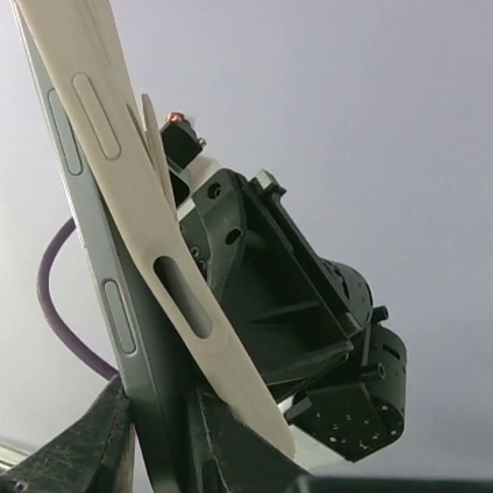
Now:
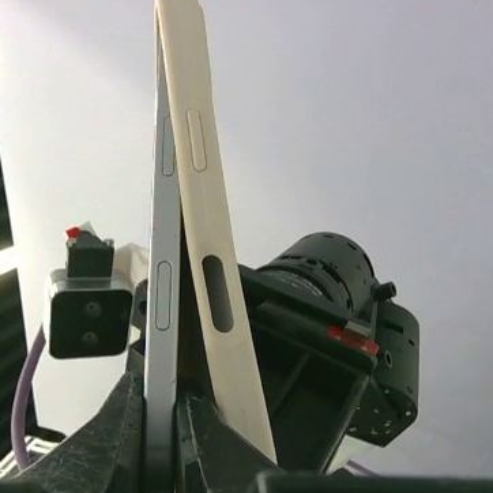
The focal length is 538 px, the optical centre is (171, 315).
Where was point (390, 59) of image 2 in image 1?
[362, 129]
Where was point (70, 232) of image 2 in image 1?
moved
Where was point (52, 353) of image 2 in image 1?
moved
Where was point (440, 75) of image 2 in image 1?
[402, 153]
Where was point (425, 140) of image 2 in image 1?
[381, 207]
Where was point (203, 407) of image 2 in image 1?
on the gripper
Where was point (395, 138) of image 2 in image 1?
[355, 200]
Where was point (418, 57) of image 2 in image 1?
[386, 133]
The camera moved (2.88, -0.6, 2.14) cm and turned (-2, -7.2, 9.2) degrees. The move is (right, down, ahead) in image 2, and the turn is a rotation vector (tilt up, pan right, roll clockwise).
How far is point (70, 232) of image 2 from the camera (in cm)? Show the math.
Same point in image 1: it moved, so can't triangulate
Depth by eye ≈ 28.4 cm
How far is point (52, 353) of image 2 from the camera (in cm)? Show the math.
Same point in image 1: it moved, so can't triangulate
Depth by eye ≈ 27.7 cm
